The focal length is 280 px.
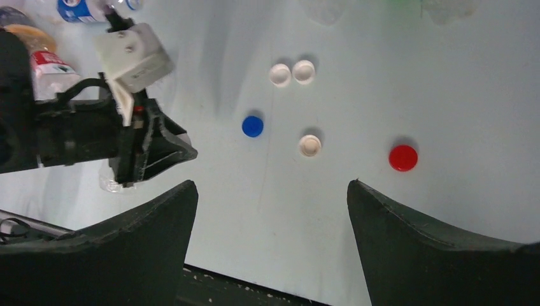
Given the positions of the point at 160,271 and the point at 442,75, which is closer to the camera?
the point at 160,271

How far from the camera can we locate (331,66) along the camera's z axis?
1.237 ft

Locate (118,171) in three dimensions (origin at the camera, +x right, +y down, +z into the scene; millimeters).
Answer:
(-150, 17, 265)

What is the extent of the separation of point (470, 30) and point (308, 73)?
200 millimetres

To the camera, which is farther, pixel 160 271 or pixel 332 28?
pixel 332 28

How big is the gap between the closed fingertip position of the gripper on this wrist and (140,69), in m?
0.139

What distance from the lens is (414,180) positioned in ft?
1.064

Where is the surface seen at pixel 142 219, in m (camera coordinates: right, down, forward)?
(-0.044, 0.023, 0.093)

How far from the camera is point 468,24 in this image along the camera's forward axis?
328 mm

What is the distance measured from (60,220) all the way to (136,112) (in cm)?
42.6

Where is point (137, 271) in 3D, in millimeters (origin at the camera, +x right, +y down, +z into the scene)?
(-43, 38, 86)

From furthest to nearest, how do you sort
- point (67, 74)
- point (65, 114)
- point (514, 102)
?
point (67, 74) > point (514, 102) > point (65, 114)

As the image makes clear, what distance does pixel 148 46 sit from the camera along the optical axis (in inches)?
8.00

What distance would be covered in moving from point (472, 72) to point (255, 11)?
1.029 feet

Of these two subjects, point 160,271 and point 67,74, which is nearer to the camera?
point 160,271

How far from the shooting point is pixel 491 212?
0.969ft

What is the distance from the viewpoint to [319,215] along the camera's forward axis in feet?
1.168

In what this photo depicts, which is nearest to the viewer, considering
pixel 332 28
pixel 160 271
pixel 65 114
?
pixel 160 271

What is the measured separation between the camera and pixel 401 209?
0.099 meters

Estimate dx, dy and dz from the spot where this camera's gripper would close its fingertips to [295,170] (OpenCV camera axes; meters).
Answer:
(0.033, 0.006, 0.225)

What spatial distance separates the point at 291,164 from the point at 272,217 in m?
0.077

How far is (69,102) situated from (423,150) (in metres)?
0.368

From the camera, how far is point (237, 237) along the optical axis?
38.9cm

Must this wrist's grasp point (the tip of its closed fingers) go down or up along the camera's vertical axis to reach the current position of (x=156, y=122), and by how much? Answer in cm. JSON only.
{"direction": "up", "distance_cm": 4.7}

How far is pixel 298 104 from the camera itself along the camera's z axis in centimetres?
38.5

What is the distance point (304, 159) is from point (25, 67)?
0.289 metres

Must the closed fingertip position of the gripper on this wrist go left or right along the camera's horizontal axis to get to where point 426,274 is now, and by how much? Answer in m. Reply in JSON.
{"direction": "right", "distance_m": 0.041}
